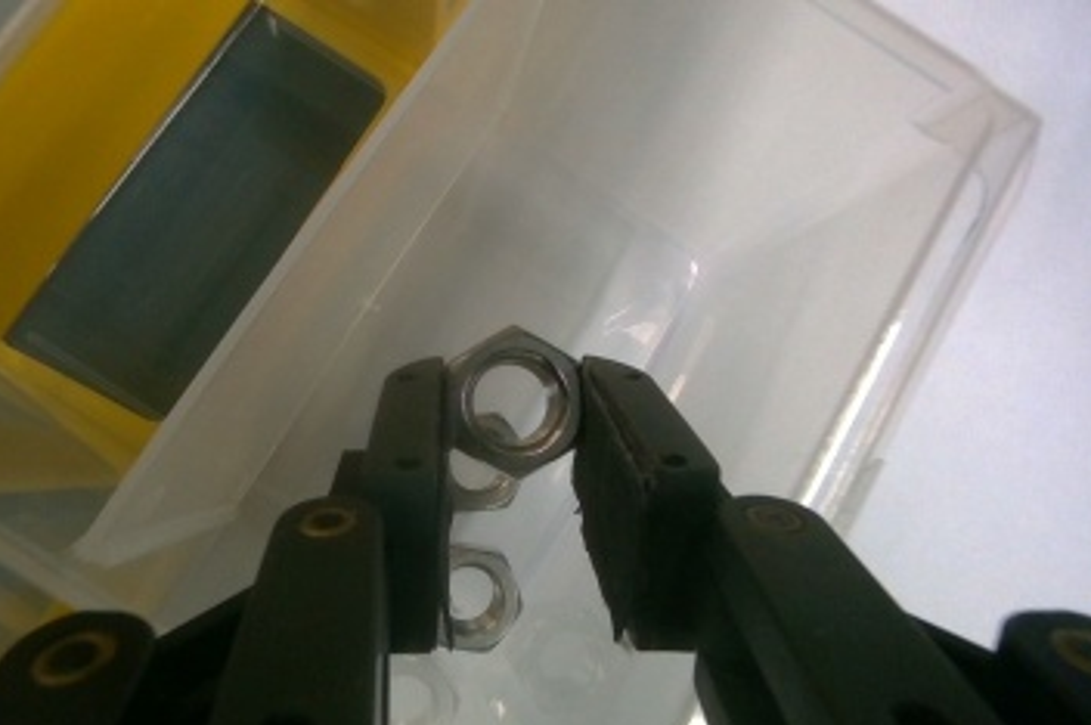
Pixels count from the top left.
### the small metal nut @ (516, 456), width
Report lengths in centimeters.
1.7

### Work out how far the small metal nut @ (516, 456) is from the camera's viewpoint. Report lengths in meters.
0.091

